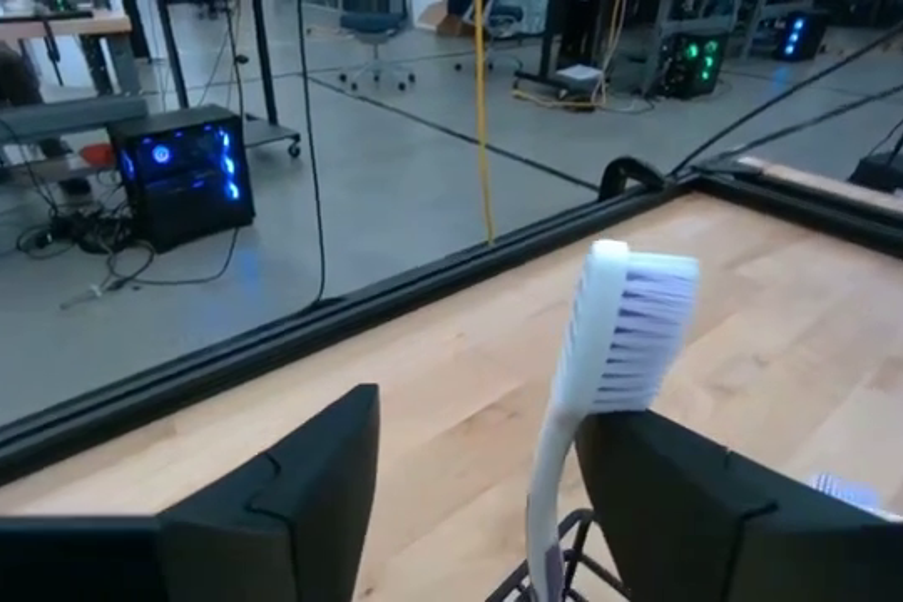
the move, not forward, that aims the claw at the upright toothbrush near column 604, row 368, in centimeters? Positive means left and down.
[-1.9, -1.7]
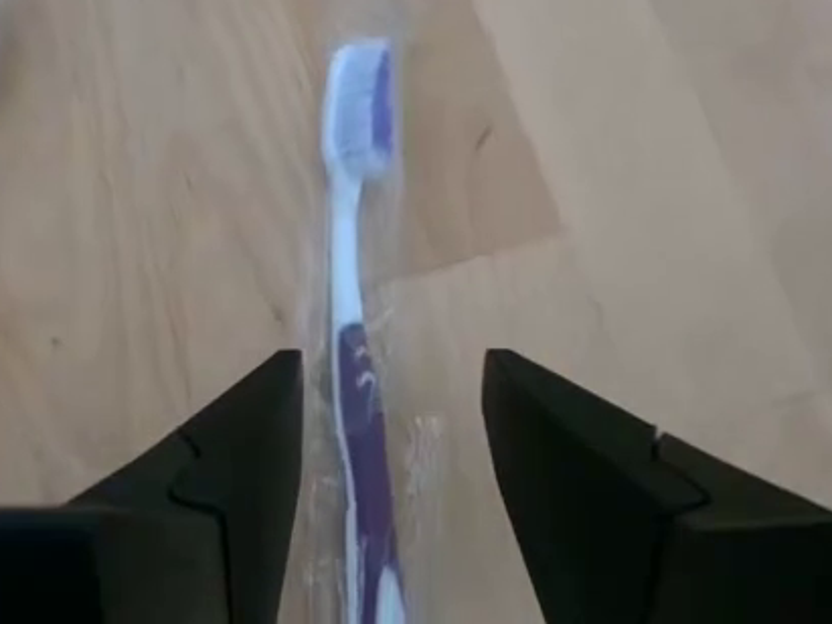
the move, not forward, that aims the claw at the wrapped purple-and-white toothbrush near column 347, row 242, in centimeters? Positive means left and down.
[0.6, -0.6]
